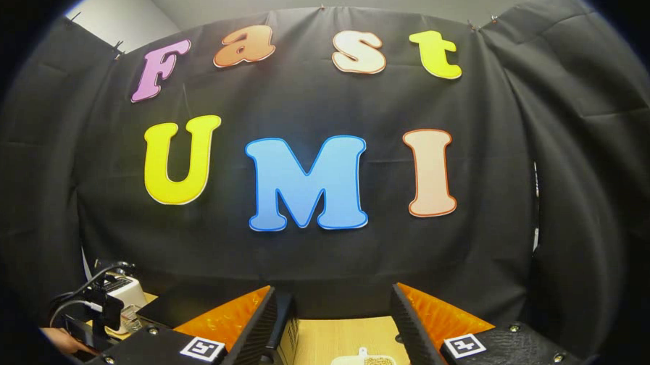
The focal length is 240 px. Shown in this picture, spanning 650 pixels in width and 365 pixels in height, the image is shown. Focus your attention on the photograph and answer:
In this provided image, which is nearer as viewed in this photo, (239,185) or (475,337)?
(475,337)

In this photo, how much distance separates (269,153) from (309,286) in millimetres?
446

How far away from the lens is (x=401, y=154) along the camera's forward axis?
621mm

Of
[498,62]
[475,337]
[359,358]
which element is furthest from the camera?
[498,62]

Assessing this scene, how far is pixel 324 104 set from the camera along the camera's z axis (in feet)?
2.06

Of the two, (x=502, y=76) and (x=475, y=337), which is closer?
(x=475, y=337)

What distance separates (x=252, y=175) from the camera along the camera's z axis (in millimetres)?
624

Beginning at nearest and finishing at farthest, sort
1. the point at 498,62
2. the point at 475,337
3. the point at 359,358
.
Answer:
1. the point at 475,337
2. the point at 359,358
3. the point at 498,62

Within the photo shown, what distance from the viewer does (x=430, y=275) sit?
60.4cm

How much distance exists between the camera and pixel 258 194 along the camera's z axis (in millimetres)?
622

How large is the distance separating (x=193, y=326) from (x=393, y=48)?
86.3cm

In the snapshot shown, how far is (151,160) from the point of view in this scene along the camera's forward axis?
1.984 feet

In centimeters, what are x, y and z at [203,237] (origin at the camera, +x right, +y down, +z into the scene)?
(-36.9, 18.4, 61.7)

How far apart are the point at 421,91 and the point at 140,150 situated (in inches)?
37.62

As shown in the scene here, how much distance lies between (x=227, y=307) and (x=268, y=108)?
0.62 metres

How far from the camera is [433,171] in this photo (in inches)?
24.25

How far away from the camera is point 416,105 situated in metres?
0.62

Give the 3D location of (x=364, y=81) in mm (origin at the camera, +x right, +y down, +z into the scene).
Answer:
(115, -346, 629)

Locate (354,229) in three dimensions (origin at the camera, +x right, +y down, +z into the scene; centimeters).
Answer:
(8.1, 14.4, 61.6)

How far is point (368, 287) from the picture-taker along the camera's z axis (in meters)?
0.61

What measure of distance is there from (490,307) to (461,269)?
26.5cm

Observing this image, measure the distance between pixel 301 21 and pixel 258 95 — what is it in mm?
391
